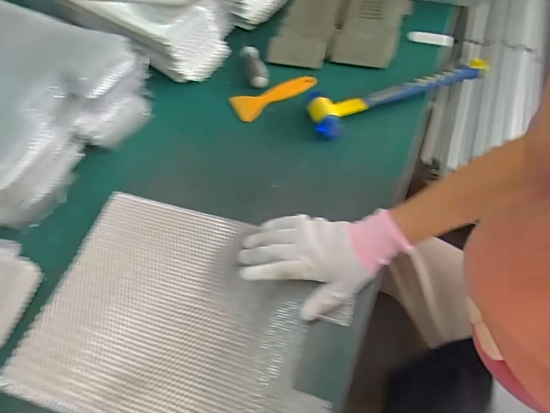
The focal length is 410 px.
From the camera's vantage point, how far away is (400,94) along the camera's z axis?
1.891ft

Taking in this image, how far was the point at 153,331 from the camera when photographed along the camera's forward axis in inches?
17.80

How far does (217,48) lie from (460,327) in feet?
1.870

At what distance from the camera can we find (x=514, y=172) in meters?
0.419

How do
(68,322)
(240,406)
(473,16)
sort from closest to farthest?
(240,406) < (68,322) < (473,16)

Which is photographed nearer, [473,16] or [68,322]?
[68,322]

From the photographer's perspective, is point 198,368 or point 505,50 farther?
point 505,50

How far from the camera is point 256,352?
1.406 ft

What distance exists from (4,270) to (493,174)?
22.06 inches

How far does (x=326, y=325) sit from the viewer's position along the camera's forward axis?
17.12 inches

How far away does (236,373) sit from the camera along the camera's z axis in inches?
16.46

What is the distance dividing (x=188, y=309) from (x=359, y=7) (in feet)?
1.783

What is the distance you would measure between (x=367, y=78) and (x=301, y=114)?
0.134m

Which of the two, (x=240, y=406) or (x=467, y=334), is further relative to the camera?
(x=467, y=334)

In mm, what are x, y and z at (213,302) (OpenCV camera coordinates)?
(-69, 108, 462)

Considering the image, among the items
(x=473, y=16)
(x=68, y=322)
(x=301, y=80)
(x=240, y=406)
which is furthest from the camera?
(x=473, y=16)

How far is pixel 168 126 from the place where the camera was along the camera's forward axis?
613mm

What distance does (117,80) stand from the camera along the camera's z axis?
0.543 metres

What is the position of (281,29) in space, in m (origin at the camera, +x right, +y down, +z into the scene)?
(0.010, -0.289, 0.655)

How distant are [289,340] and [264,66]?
16.40 inches

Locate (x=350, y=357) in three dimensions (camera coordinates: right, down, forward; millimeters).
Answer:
(77, 153, 418)

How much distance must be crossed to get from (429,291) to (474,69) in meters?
0.328

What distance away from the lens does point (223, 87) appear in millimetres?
645
